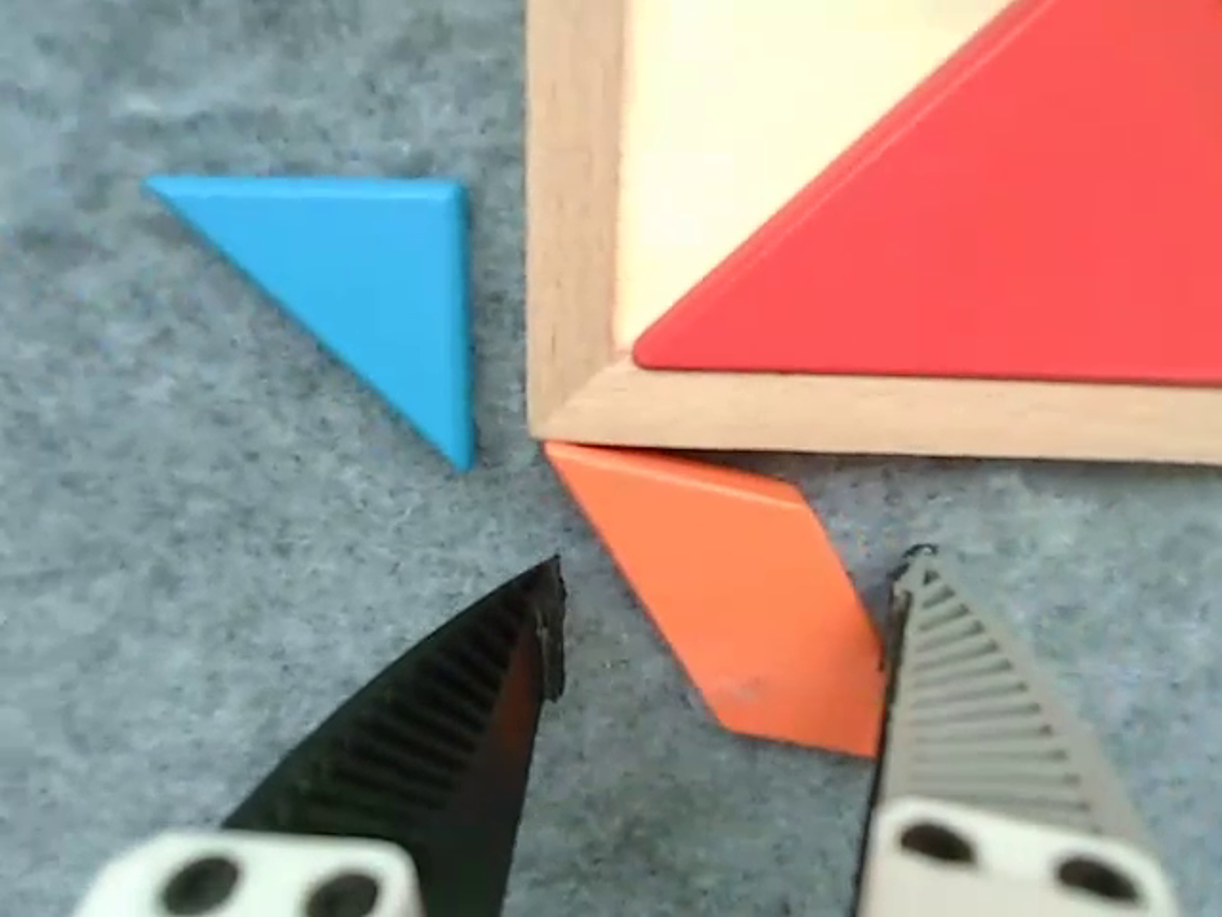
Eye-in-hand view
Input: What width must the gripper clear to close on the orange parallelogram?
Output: Approx. 0.026 m
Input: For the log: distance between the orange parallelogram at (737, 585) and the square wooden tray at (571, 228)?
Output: Approx. 0.050 m
